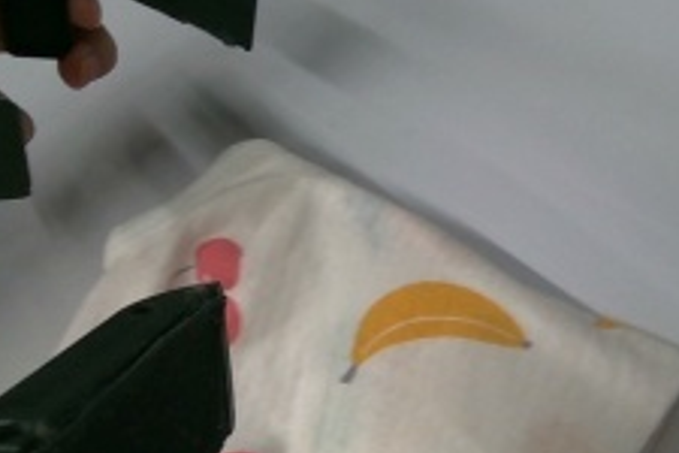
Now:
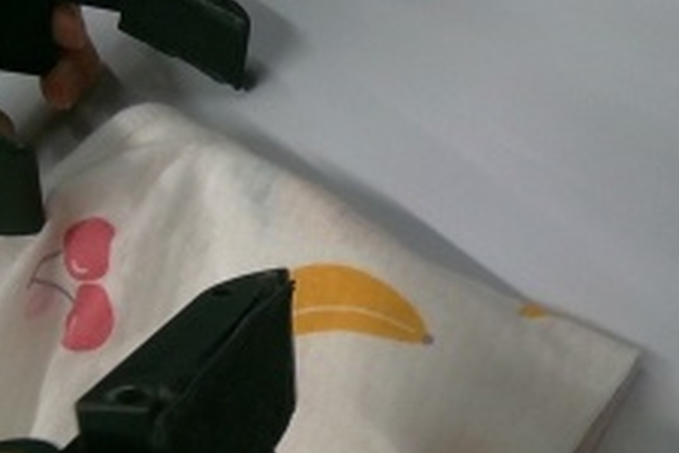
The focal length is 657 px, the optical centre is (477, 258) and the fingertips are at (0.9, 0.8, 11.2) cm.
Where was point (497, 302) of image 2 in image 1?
[577, 316]
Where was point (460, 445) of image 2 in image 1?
[558, 429]
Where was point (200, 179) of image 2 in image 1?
[316, 208]
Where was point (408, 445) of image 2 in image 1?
[513, 430]
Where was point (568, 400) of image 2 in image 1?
[645, 395]
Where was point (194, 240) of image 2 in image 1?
[309, 259]
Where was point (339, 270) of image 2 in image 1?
[447, 287]
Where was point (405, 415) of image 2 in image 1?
[509, 405]
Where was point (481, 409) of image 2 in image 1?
[573, 401]
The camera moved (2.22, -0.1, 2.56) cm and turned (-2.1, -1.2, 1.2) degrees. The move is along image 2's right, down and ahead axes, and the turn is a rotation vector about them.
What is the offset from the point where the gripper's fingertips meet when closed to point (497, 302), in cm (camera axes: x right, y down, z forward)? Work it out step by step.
In image 1: (577, 316)
Lens distortion: small
Without the rotation = (577, 316) rotated by (2.1, 1.2, -1.2) degrees = (592, 290)
Parallax in x = 592 - 497 = 95 px
Pixels from centre = 592 - 477 = 115 px
Depth = (focal length · move right - pixels from centre · move ahead) / parallax = (657 · 2.22 - 115 · 2.56) / 95 = (1458.54 - 294.4) / 95 = 1164.14 / 95 = 12.3 cm
Right of the camera = (x - centre x) · depth / focal length = (497 - 477) · 12.3 / 657 = 0.4 cm
Down from the camera = (y - centre y) · depth / focal length = (302 - 258) · 12.3 / 657 = 0.8 cm
From the fingertips = (right, down, depth) - fingertips = (0.4, 0.8, 12.3) - (0.9, 0.8, 11.2) = (-0.5, 0.0, 1.1) cm
Between the fingers? maybe
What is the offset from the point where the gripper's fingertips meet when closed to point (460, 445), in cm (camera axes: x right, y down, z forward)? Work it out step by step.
In image 1: (558, 429)
Lens distortion: small
Without the rotation = (558, 429) rotated by (2.1, 1.2, -1.2) degrees = (575, 402)
Parallax in x = 575 - 460 = 115 px
Pixels from centre = 575 - 477 = 98 px
Depth = (focal length · move right - pixels from centre · move ahead) / parallax = (657 · 2.22 - 98 · 2.56) / 115 = (1458.54 - 250.88) / 115 = 1207.66 / 115 = 10.5 cm
Right of the camera = (x - centre x) · depth / focal length = (460 - 477) · 10.5 / 657 = -0.3 cm
Down from the camera = (y - centre y) · depth / focal length = (445 - 258) · 10.5 / 657 = 3.0 cm
From the fingertips = (right, down, depth) - fingertips = (-0.3, 3.0, 10.5) - (0.9, 0.8, 11.2) = (-1.2, 2.2, -0.7) cm
Between the fingers? no
